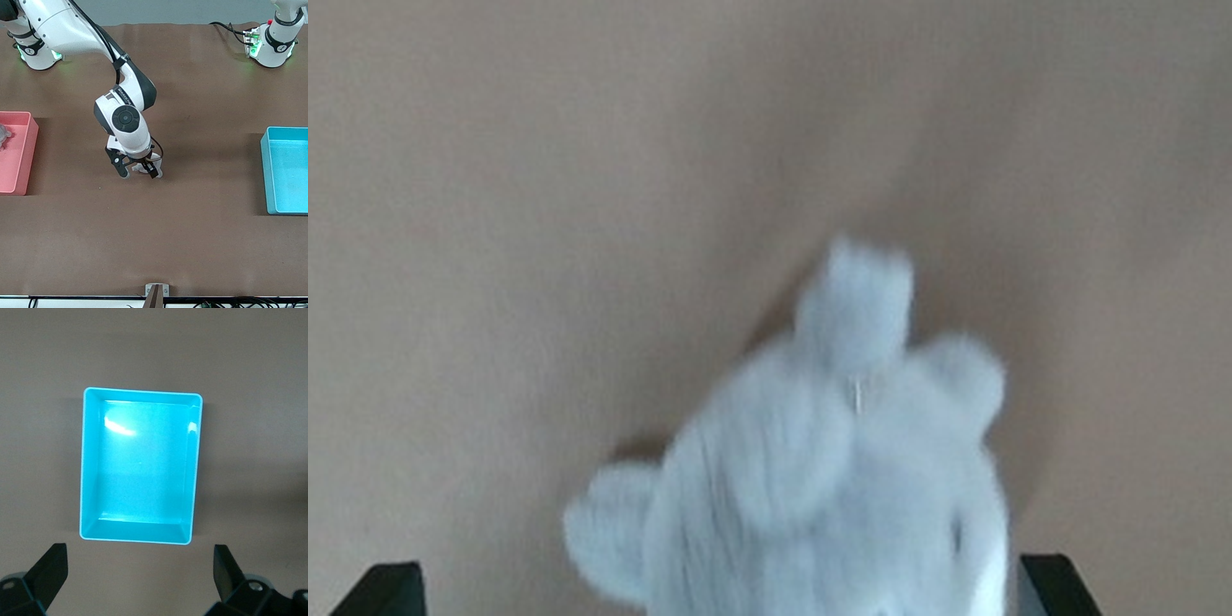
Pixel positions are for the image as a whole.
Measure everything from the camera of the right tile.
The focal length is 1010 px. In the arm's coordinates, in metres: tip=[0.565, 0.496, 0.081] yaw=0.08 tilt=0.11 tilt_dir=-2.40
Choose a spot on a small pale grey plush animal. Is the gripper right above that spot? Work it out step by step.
Small pale grey plush animal: pixel (823, 599)
Spot straight below the gripper: (736, 529)
Offset right in the image ≈ 0.015 m
Offset up in the image ≈ -0.010 m
Image right, in the arm's axes = (cos(yaw), sin(yaw)) = (cos(0.08), sin(0.08)) = (0.997, 0.080)
Image up, in the arm's axes = (-sin(yaw), cos(yaw)) = (-0.080, 0.997)
Move = offset right × image right + offset up × image up = 0.015 × (0.997, 0.080) + (-0.010) × (-0.080, 0.997) = (0.016, -0.009) m
Goal = tip + move = (0.565, 0.496) + (0.016, -0.009) = (0.581, 0.487) m
Length of the move = √(0.016² + (-0.009)²) = 0.018 m
Lined up (within 0.02 m)? 0.018 < 0.02, so yes
